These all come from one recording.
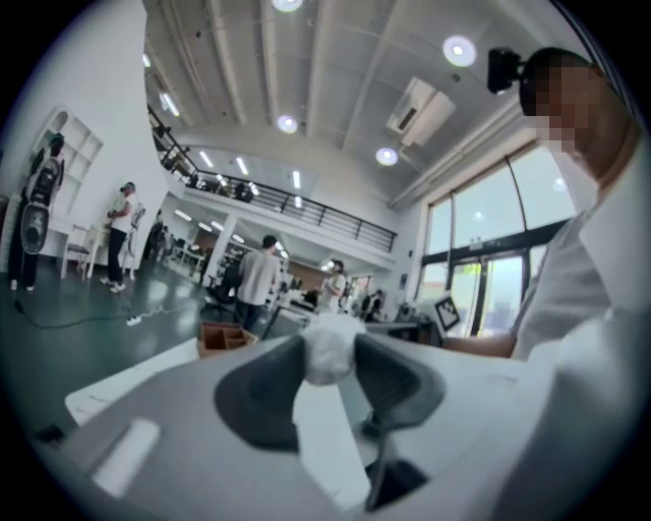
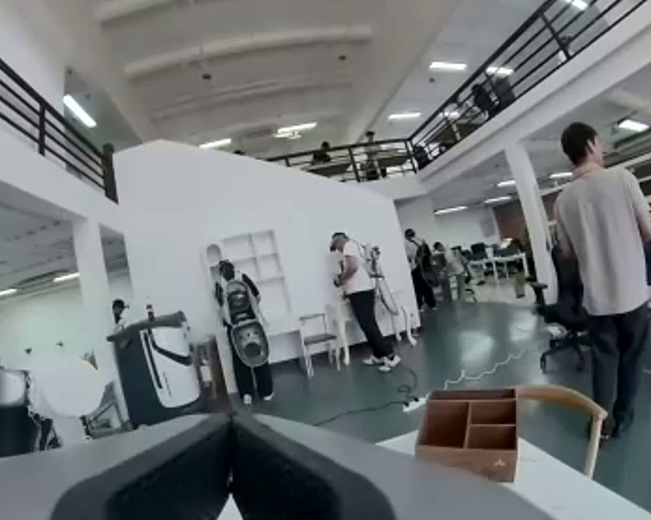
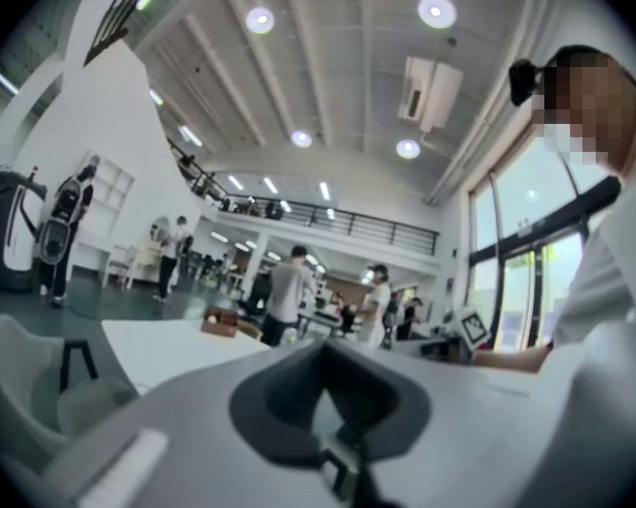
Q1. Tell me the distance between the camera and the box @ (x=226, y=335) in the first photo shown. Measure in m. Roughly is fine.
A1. The camera is 0.6m from the box @ (x=226, y=335) in the first photo shown.

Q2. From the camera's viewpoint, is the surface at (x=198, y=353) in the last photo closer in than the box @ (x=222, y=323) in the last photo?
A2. Yes

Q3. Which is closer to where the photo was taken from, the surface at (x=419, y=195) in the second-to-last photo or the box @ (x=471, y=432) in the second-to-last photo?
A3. The box @ (x=471, y=432) in the second-to-last photo.

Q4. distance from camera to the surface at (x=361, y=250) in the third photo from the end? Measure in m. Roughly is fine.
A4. That's 4.3m.

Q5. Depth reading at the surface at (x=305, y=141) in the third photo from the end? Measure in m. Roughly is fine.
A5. That's 4.6m.

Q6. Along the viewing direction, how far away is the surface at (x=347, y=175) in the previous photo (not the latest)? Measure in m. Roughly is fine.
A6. Depth: 6.2m.

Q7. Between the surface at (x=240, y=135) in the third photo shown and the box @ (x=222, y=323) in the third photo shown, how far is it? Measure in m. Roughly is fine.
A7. The distance is about 7.5m.

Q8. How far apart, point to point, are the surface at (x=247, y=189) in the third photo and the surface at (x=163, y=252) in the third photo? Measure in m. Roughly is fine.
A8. 7.2m or so.

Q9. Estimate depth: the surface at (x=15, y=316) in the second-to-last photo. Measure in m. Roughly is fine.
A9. Close to 4.0m.

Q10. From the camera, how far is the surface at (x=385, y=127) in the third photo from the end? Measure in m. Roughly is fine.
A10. 3.4m from the camera.

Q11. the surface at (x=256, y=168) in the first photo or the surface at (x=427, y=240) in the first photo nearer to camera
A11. The surface at (x=427, y=240) in the first photo is closest.

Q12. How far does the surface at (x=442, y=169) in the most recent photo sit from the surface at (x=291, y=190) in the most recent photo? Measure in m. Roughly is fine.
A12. Looks like 6.3m.

